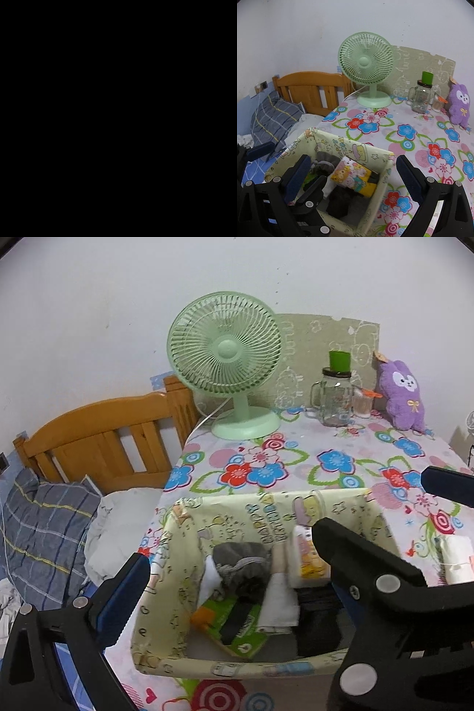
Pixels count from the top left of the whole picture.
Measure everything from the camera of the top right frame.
Depth estimate for the yellow cartoon tissue pack at pixel [352, 175], please. Use cm. Reply in plain English.
From the lens, the yellow cartoon tissue pack at pixel [352, 175] is about 16.3 centimeters away.
between the surface at [336, 44] and the green desk fan at pixel [368, 67] which is further from camera
Reply in plain English.
Seen from the camera, of the surface at [336, 44] and the green desk fan at pixel [368, 67] the further one is the surface at [336, 44].
Distance from camera: which is greater, the pale yellow cartoon-print box at pixel [381, 177] or the surface at [438, 111]? Reply in plain English.
Comparing how far the pale yellow cartoon-print box at pixel [381, 177] and the surface at [438, 111] are from the camera, the farther is the surface at [438, 111].
